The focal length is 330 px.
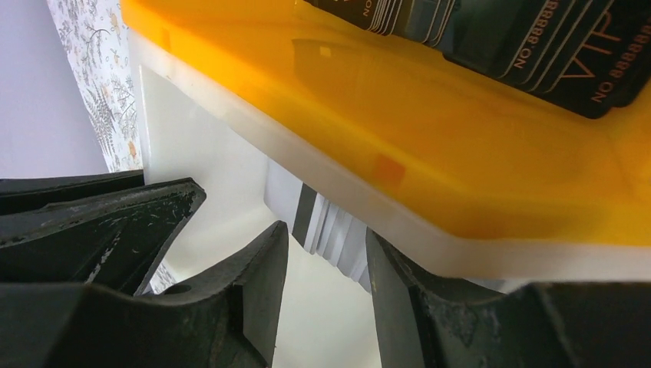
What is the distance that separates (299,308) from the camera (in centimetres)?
25.7

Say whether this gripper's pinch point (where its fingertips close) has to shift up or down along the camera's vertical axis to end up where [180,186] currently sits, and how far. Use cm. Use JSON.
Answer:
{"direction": "up", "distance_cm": 1.9}

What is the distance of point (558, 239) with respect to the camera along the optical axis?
74 mm

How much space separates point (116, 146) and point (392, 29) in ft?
1.49

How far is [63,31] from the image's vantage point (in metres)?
0.46

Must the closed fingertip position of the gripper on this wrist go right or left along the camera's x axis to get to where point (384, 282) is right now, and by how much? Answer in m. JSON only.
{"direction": "right", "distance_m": 0.018}

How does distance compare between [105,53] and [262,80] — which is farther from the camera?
[105,53]

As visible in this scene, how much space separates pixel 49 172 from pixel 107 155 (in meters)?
0.14

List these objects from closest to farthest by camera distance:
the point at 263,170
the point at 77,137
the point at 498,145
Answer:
the point at 498,145, the point at 263,170, the point at 77,137

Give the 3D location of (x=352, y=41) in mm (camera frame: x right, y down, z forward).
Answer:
(9, -53, 119)

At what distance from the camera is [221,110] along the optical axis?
103 mm

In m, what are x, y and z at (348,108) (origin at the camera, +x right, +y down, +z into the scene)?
(0.005, -0.020, 0.083)

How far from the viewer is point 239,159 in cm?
18.8

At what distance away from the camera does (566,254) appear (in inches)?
3.07

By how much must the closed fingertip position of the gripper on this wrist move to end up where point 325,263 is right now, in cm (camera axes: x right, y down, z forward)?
(-0.2, 3.1, 6.9)

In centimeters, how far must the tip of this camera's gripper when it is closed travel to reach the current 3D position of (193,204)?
7.2

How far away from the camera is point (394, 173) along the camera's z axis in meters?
0.08

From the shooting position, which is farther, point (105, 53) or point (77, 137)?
point (77, 137)

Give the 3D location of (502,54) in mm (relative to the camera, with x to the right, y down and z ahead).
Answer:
(53, -41, 100)

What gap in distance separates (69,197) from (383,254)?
14.3 cm

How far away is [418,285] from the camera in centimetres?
7.6

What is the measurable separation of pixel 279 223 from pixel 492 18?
0.10 m

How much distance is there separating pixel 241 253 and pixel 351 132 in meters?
0.05

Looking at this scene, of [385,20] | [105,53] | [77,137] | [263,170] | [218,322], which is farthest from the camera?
[77,137]

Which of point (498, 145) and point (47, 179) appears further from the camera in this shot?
point (47, 179)

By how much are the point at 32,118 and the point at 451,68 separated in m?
0.68

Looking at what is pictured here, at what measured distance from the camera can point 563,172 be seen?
0.261 feet
